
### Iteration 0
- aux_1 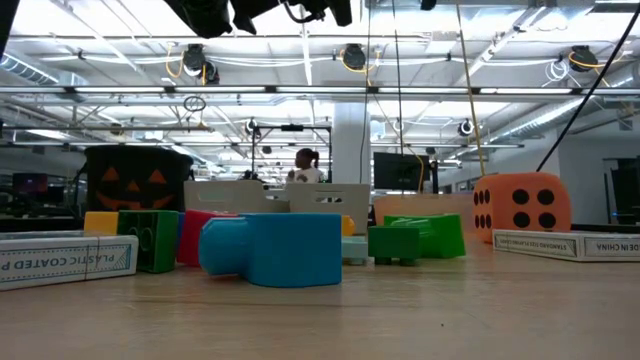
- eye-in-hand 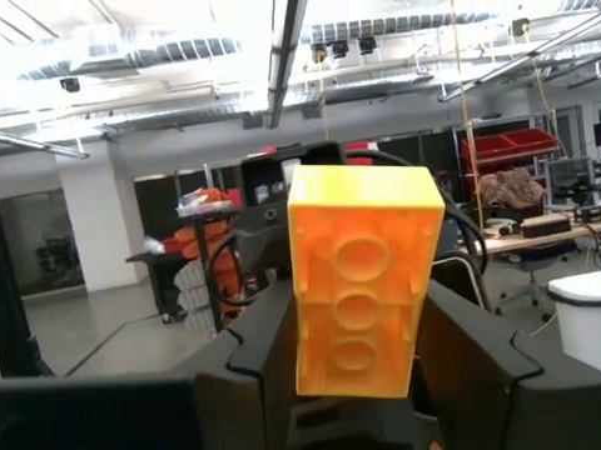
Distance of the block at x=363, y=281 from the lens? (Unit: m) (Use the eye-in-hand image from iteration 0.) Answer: 0.09 meters
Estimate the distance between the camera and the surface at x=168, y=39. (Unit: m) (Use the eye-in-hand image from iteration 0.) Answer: 3.50 meters

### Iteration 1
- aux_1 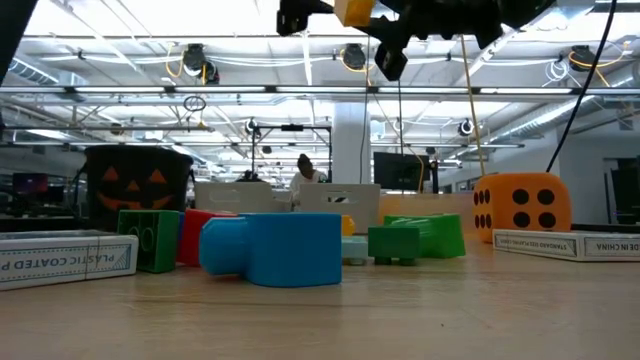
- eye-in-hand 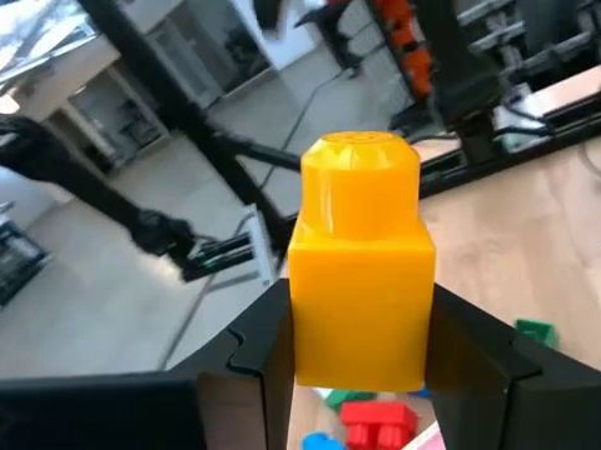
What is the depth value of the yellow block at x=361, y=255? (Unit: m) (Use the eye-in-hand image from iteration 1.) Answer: 0.08 meters
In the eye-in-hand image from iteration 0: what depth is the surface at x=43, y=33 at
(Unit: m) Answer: 3.40 meters
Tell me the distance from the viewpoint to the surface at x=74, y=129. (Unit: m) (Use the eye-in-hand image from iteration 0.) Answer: 4.72 meters
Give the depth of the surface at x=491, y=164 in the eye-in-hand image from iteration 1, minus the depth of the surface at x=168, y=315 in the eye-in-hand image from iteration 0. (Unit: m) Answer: -3.86 meters
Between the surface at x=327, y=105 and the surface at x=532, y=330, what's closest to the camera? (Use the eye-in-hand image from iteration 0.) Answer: The surface at x=532, y=330
